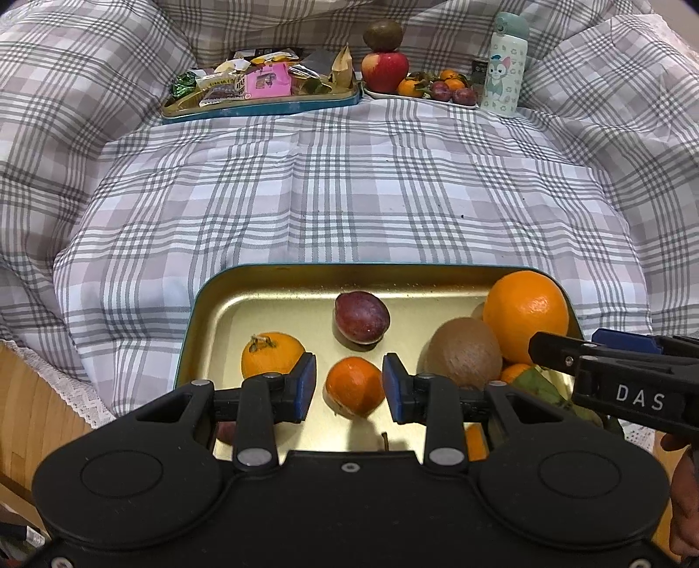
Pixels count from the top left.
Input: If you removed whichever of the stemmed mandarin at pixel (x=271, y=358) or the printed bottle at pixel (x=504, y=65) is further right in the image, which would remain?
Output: the stemmed mandarin
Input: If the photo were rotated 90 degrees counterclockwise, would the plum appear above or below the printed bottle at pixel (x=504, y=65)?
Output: below
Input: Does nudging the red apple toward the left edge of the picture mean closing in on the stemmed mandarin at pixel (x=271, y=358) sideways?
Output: yes
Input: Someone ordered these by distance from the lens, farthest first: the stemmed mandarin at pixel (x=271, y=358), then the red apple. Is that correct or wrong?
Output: wrong
